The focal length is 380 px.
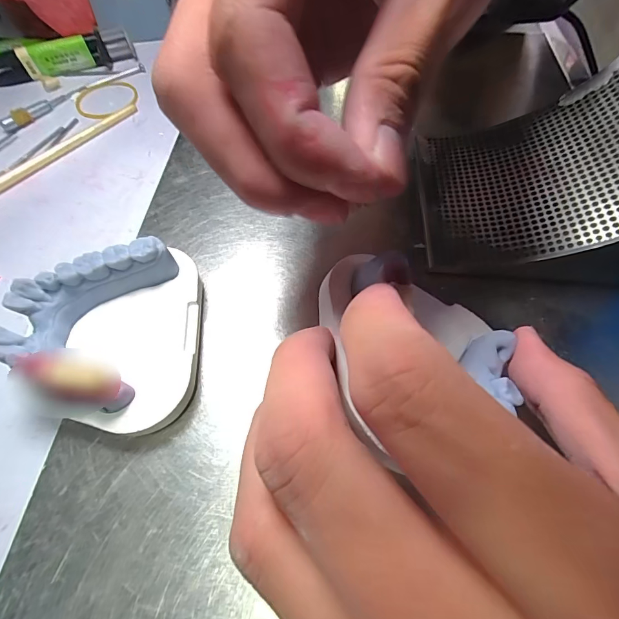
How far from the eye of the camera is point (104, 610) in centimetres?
12.4

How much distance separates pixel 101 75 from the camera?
0.270m

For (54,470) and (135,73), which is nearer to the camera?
(54,470)

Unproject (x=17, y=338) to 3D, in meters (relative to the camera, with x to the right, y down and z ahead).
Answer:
(-0.102, 0.010, 0.136)

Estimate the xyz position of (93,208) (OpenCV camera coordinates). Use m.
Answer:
(-0.118, -0.056, 0.209)

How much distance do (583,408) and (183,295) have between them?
0.148 meters

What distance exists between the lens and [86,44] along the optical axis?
26.1 centimetres

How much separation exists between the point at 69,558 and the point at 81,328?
0.080 metres

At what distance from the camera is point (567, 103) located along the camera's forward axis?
0.185m

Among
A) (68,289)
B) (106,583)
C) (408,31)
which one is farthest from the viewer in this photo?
(68,289)

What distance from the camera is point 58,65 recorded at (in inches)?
10.39

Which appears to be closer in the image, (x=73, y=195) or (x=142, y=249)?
(x=142, y=249)

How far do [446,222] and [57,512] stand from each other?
0.200 meters

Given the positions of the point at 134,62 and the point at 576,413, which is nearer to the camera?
the point at 576,413

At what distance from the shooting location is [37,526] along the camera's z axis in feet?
0.445

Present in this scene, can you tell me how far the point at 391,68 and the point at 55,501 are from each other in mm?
174

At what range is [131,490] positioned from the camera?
141 mm

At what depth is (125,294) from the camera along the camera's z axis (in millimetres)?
165

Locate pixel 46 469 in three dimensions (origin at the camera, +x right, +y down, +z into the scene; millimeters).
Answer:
(-95, 58, 144)

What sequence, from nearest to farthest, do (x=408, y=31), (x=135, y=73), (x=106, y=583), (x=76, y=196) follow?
(x=408, y=31) < (x=106, y=583) < (x=76, y=196) < (x=135, y=73)

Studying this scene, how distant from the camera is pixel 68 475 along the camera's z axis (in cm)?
14.3

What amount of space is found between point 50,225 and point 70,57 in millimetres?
151

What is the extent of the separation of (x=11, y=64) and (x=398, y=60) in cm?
29.8
